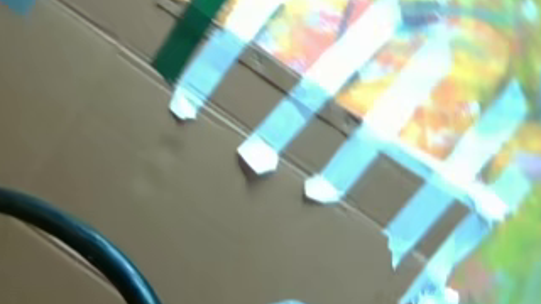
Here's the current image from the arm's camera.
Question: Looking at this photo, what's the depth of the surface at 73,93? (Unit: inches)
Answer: 32.4 in.

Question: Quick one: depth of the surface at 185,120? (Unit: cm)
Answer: 84.2 cm.

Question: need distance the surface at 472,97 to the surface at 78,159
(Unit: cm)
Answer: 61.1 cm.

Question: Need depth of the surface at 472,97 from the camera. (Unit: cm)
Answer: 89.4 cm.

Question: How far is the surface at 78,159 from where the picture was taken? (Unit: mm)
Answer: 829 mm.

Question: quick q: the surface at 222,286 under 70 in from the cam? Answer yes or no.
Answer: Yes.

